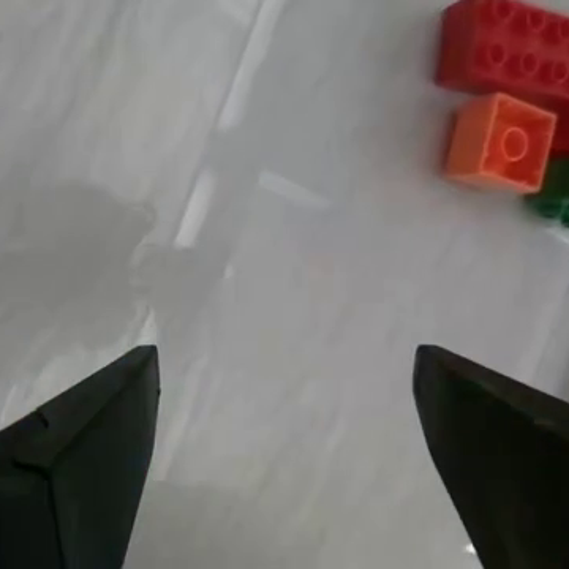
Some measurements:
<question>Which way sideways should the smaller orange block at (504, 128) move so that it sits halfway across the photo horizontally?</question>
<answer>Left</answer>
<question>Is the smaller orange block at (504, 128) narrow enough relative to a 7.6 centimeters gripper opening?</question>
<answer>Yes</answer>
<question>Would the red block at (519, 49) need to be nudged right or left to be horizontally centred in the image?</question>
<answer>Left</answer>
